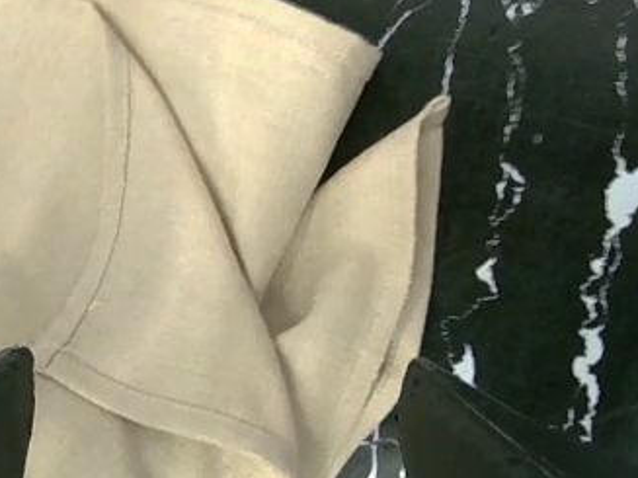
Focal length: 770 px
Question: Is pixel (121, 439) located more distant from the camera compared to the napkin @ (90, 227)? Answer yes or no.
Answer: no

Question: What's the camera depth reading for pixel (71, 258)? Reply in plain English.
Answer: Roughly 31.0 centimetres from the viewpoint.

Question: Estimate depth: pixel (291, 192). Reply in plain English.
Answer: Estimated at 27.2 centimetres.

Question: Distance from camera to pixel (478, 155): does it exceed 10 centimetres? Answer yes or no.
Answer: yes

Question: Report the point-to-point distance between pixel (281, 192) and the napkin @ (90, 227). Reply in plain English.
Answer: My estimate is 9.0 centimetres.

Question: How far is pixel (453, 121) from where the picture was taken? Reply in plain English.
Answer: Estimated at 28.3 centimetres.

